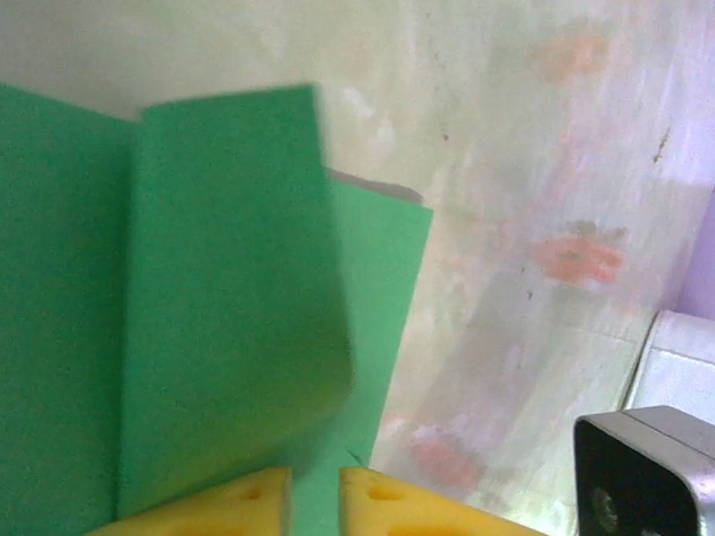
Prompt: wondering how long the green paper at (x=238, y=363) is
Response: about 5.6 cm

